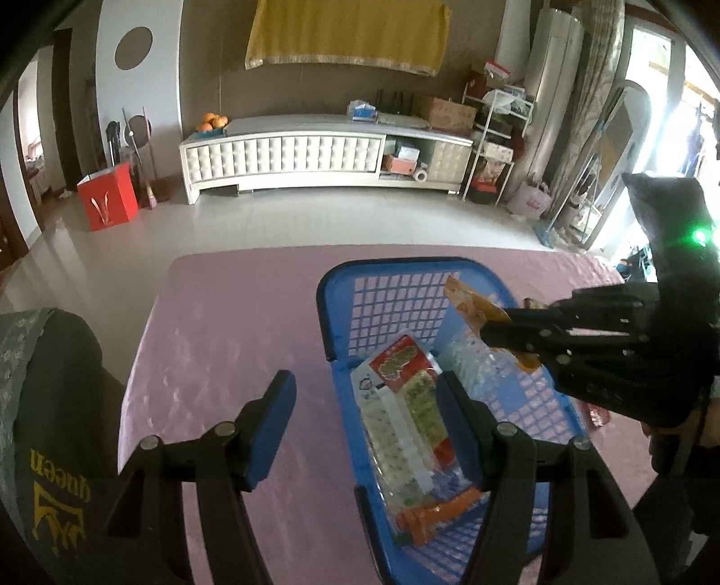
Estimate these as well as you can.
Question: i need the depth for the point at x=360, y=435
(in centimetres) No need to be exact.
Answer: About 15 cm.

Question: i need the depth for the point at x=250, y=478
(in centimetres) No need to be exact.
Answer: About 6 cm.

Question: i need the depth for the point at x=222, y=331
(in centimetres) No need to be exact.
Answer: About 32 cm.

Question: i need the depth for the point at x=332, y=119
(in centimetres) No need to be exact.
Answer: About 131 cm.

